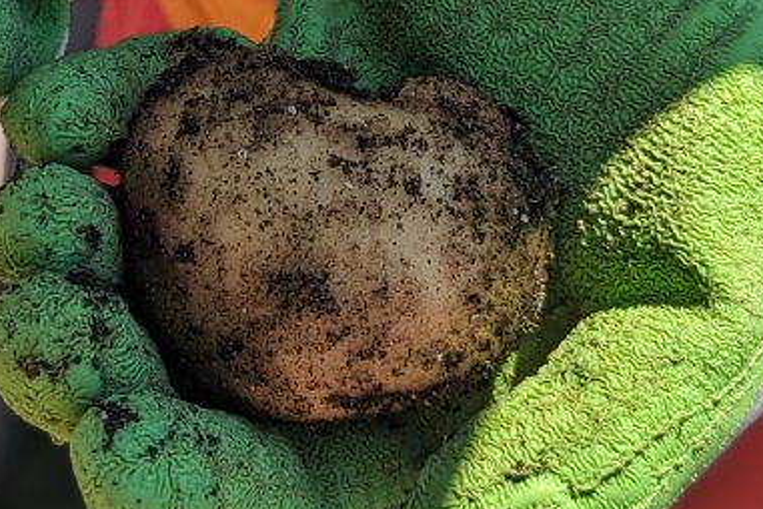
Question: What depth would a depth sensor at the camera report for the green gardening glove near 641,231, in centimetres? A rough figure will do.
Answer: The distance from the camera to the green gardening glove near 641,231 is 37 cm.

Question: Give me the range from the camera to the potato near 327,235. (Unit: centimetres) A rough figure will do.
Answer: Looking through the camera, the potato near 327,235 is about 37 cm away.

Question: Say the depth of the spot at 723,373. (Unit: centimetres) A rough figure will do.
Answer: The distance between the lens and the spot at 723,373 is 36 cm.

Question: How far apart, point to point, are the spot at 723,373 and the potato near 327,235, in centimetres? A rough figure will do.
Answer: Going straight from the spot at 723,373 to the potato near 327,235 covers 6 cm.

